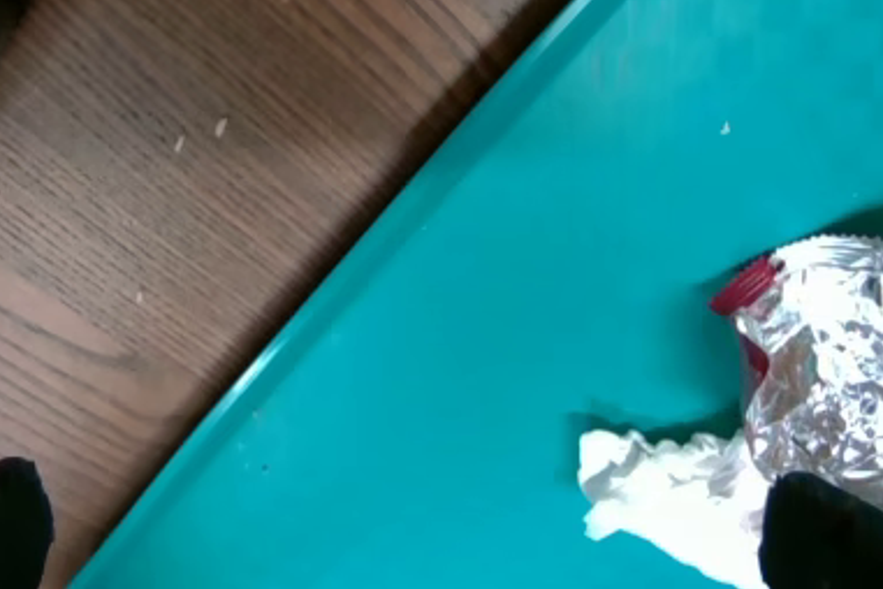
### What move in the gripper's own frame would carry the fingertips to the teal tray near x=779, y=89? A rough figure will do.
4 in right, then 0 in up, then 6 in forward

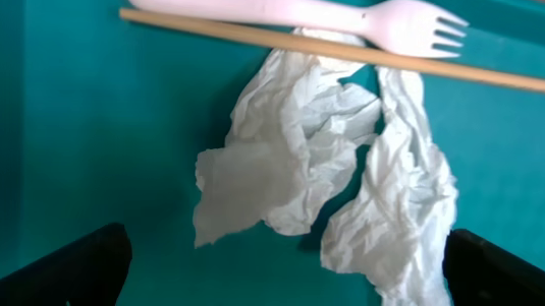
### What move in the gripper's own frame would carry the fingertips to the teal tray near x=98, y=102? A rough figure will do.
3 in left, then 1 in up, then 3 in forward

